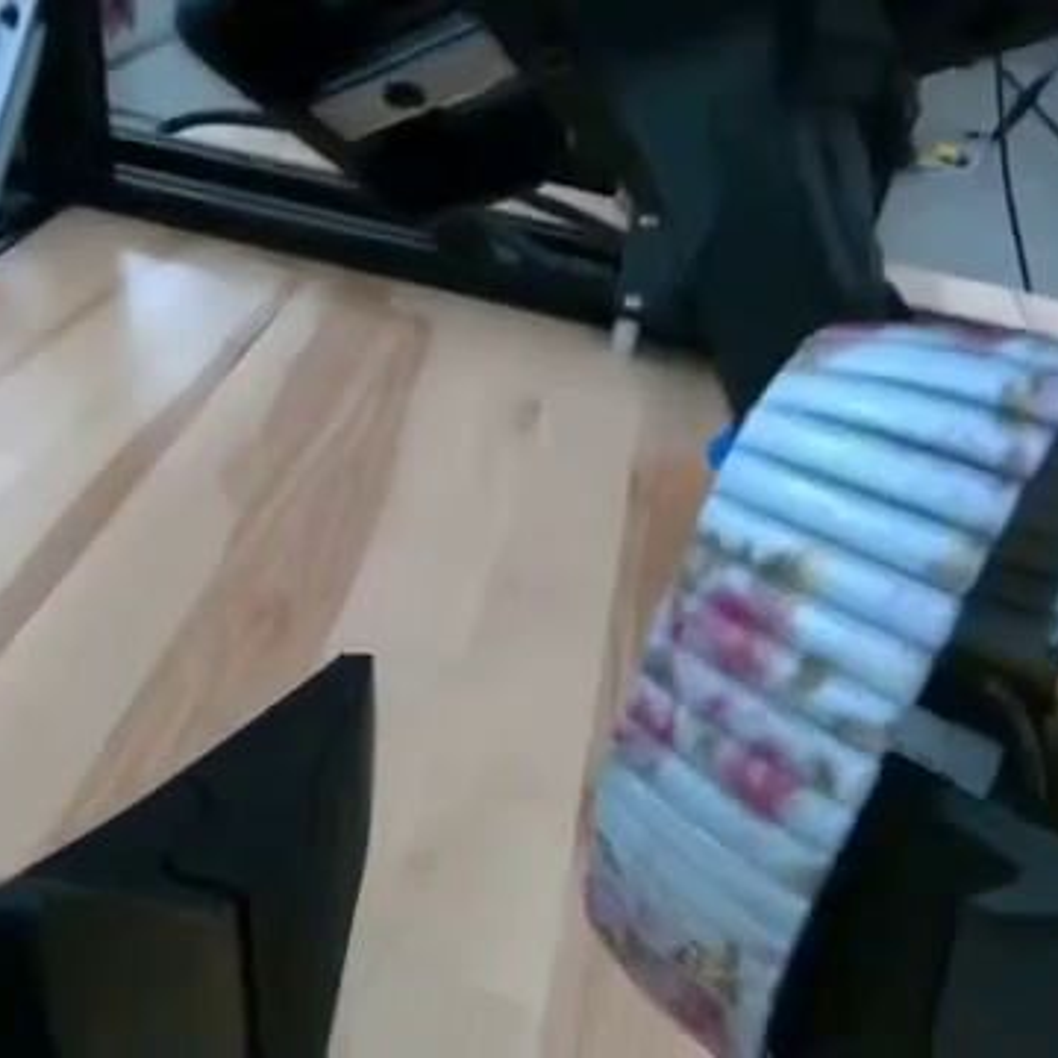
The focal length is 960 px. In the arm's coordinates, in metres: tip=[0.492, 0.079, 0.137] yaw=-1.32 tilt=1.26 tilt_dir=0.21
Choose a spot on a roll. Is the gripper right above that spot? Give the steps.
Roll: pixel (824, 648)
Where the gripper would land: below the picture
Offset right in the picture ≈ 0.015 m
Offset up in the picture ≈ -0.023 m (as if seen from straight overhead; perspective puts the point's pixel above the landing spot)
Picture right, in the arm's axes = (cos(yaw), sin(yaw)) = (cos(-1.32), sin(-1.32)) = (0.248, -0.969)
Picture up, in the arm's axes = (-sin(yaw), cos(yaw)) = (0.969, 0.248)
Move = offset right × picture right + offset up × picture up = 0.015 × (0.248, -0.969) + (-0.023) × (0.969, 0.248) = (-0.019, -0.020) m
Goal = tip + move = (0.492, 0.079) + (-0.019, -0.020) = (0.473, 0.059) m
Distance to move = √((-0.019)² + (-0.020)²) = 0.028 m
Lined up (within 0.02 m)? 0.028 ≥ 0.02, so no
